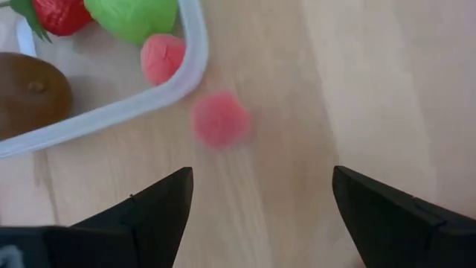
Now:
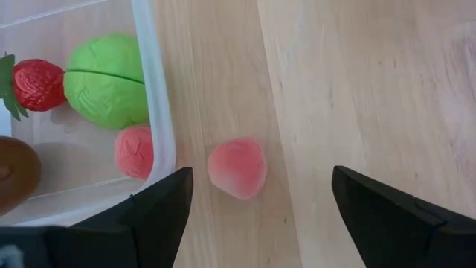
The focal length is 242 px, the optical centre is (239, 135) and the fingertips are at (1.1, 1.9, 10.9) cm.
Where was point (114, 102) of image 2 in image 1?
[137, 1]
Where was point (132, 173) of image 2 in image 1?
[161, 80]
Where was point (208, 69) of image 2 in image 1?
out of view
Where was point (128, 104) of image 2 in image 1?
[151, 3]
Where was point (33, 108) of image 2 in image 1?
[55, 29]
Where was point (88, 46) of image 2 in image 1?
out of view
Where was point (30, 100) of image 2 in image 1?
[51, 17]
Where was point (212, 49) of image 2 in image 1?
out of view
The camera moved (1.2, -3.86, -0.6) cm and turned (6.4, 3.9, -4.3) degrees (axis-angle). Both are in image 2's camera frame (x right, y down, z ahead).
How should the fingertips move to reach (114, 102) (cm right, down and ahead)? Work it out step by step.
In image 1: (137, 1)
Lens distortion: small
Corrected for the turn = (137, 1) rotated by (-6.4, -3.9, 4.3) degrees = (133, 24)
Disparity in y = 24 − 102 = -78 px
Pixels from centre = 24 − 135 = -111 px
Depth = (focal length × move down − pixels from centre × move ahead) ÷ disparity = (242 × (-3.86) − (-111) × (-0.6)) ÷ (-78) = (-934.12 − 66.6) ÷ (-78) = -1000.72 ÷ (-78) = 12.8 cm
Right of the camera = (x − centre x) × depth ÷ focal length = (114 − 239) × 12.8 ÷ 242 = -6.6 cm
Down from the camera = (y − centre y) × depth ÷ focal length = (102 − 135) × 12.8 ÷ 242 = -1.7 cm
From the fingertips = (right, down, depth) − fingertips = (-6.6, -1.7, 12.8) − (1.1, 1.9, 10.9) = (-7.7, -3.6, 1.9) cm
Between the fingers? no
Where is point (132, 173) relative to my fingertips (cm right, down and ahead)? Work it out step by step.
In image 1: (161, 80)
Lens distortion: small
Corrected for the turn = (161, 80) rotated by (-6.4, -3.9, 4.3) degrees = (148, 101)
Disparity in y = 101 − 173 = -72 px
Pixels from centre = 101 − 135 = -34 px
Depth = (focal length × move down − pixels from centre × move ahead) ÷ disparity = (242 × (-3.86) − (-34) × (-0.6)) ÷ (-72) = (-934.12 − 20.4) ÷ (-72) = -954.52 ÷ (-72) = 13.3 cm
Right of the camera = (x − centre x) × depth ÷ focal length = (132 − 239) × 13.3 ÷ 242 = -5.9 cm
Down from the camera = (y − centre y) × depth ÷ focal length = (173 − 135) × 13.3 ÷ 242 = 2.1 cm
From the fingertips = (right, down, depth) − fingertips = (-5.9, 2.1, 13.3) − (1.1, 1.9, 10.9) = (-7.0, 0.2, 2.4) cm
Between the fingers? no
